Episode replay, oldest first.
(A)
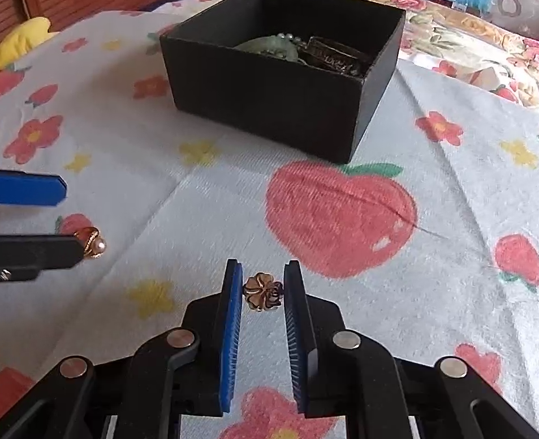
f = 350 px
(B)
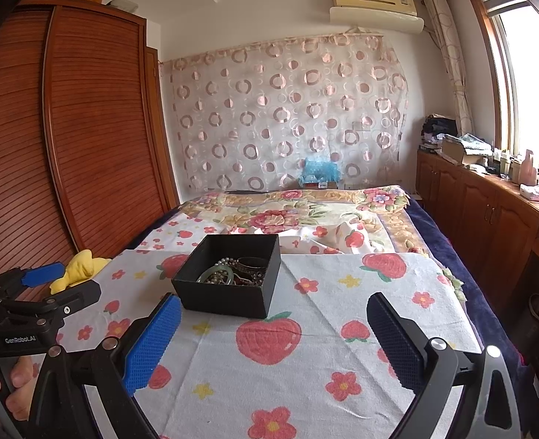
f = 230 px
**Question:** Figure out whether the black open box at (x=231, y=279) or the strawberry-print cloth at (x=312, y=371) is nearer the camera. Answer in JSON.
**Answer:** {"value": "strawberry-print cloth"}

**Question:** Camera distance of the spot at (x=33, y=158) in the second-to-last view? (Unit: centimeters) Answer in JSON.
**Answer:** {"value_cm": 20.2}

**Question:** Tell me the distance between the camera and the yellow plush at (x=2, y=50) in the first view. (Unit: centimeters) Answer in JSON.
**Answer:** {"value_cm": 43.4}

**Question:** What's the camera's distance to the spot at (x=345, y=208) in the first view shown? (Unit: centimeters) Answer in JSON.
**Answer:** {"value_cm": 17.4}

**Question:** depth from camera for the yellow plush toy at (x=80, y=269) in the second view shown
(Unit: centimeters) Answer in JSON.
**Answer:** {"value_cm": 49.9}

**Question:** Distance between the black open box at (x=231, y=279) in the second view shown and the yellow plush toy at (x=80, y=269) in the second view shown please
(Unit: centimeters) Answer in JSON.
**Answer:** {"value_cm": 55.9}

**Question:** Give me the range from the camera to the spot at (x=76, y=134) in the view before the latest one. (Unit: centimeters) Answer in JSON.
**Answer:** {"value_cm": 21.5}

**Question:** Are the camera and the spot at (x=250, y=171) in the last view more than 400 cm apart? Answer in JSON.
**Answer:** {"value": false}

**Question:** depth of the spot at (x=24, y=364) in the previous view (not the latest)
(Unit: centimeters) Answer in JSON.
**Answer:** {"value_cm": 12.3}

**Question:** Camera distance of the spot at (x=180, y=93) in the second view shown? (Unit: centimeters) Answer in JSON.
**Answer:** {"value_cm": 190.2}

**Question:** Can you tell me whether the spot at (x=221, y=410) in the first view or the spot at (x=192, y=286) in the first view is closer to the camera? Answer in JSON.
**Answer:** {"value": "spot at (x=221, y=410) in the first view"}

